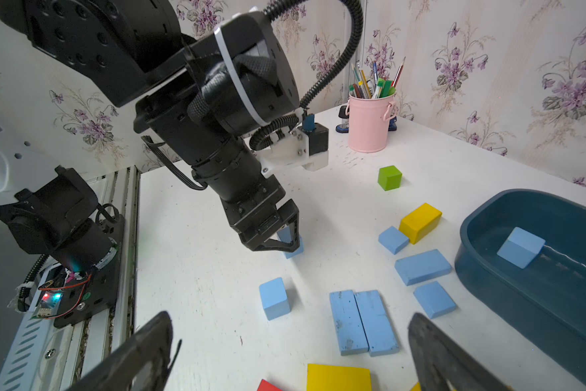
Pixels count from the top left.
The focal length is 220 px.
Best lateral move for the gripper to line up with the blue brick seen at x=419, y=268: right.
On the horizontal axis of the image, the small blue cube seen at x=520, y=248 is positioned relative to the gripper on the right.
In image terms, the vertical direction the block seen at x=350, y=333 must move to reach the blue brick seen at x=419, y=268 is up.
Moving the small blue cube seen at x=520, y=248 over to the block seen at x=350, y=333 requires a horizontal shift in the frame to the left.
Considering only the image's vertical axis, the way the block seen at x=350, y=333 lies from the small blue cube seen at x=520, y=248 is down.
